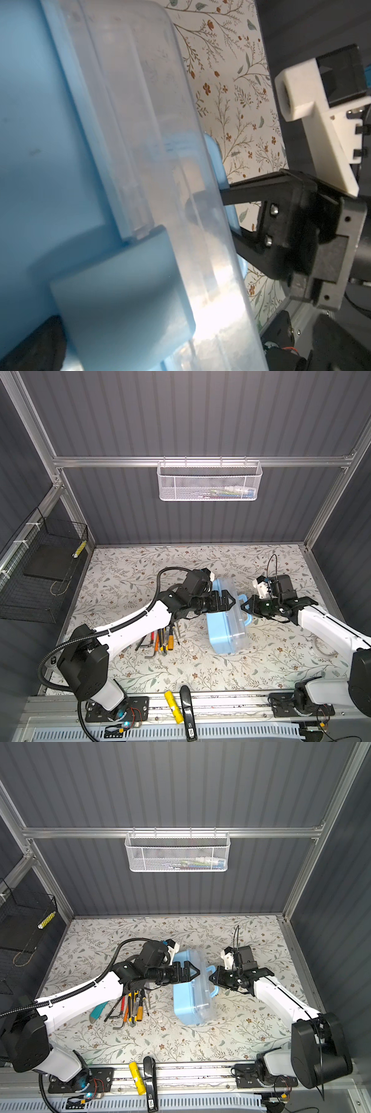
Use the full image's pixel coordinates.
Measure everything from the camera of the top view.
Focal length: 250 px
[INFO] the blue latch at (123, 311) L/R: left
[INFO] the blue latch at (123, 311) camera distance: 10 cm
